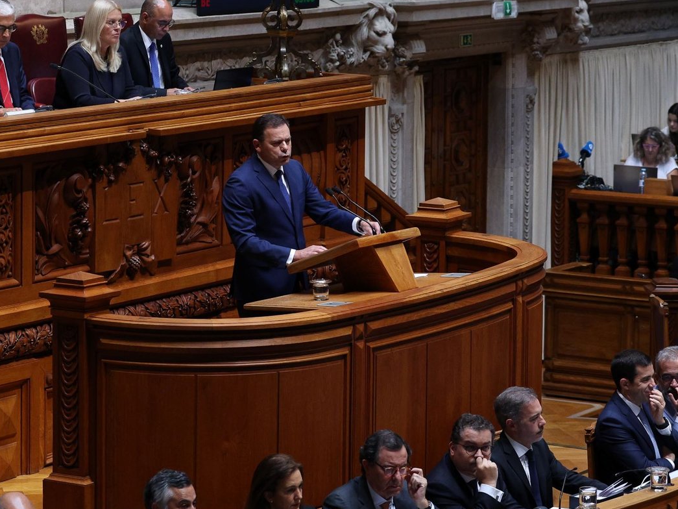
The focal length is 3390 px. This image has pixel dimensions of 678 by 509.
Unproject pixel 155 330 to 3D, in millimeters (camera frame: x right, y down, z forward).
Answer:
(-603, 248, 11143)

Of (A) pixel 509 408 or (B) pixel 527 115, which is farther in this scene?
(B) pixel 527 115

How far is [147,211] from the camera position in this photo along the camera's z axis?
1379 cm

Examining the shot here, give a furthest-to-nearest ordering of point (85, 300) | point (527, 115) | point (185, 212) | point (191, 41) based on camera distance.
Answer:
point (527, 115)
point (191, 41)
point (185, 212)
point (85, 300)

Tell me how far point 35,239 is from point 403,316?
60.1 inches

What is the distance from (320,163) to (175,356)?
457cm

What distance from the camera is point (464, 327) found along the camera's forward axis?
12.9 metres

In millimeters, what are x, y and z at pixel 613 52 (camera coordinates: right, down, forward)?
(2338, -1717, 28919)

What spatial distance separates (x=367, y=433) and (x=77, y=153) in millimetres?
1893

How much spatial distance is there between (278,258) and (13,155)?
1038 millimetres

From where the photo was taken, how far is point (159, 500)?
9913 millimetres

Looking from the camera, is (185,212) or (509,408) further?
(185,212)

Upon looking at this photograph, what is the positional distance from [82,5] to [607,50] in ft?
33.7

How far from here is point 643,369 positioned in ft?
41.6

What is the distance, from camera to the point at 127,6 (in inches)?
786

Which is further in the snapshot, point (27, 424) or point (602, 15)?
point (602, 15)

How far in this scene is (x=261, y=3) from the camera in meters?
21.1

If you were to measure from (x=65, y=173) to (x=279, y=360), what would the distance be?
1.99m

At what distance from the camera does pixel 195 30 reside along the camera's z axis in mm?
20090

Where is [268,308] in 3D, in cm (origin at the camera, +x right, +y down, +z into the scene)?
(-25, 19, 1215)

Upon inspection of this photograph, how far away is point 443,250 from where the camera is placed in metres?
15.4

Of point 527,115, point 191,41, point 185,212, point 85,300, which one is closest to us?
point 85,300

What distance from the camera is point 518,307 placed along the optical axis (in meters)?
13.6
